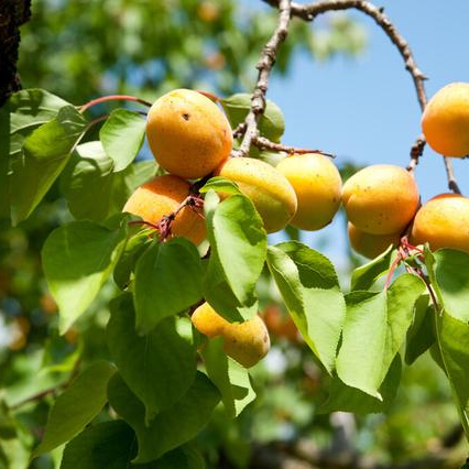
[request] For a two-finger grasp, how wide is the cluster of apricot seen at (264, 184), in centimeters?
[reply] 9.0 centimeters.
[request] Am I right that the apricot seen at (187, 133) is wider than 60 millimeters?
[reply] Nope.
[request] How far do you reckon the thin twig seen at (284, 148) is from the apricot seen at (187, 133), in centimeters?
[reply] 6.7 centimeters.
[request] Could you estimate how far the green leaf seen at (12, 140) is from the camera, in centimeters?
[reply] 60.7 centimeters.
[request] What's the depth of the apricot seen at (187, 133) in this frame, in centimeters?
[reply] 53.5 centimeters.
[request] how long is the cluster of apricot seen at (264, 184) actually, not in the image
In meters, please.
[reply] 0.136 meters.
